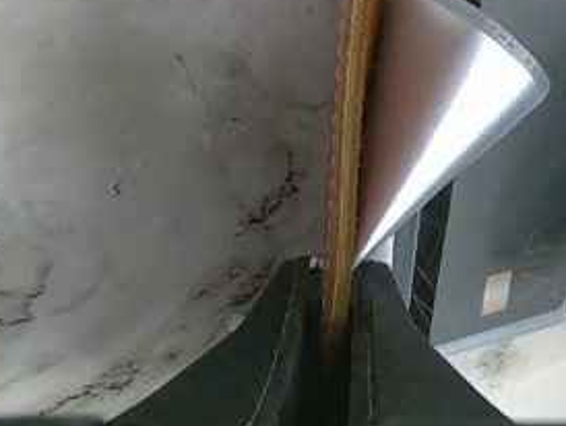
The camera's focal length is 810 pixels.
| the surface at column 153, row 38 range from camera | 0.148 m |
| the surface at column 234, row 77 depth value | 0.158 m |
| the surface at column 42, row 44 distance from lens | 0.140 m |
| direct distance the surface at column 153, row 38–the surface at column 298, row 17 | 0.030 m |
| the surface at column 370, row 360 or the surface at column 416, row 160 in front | The surface at column 370, row 360 |
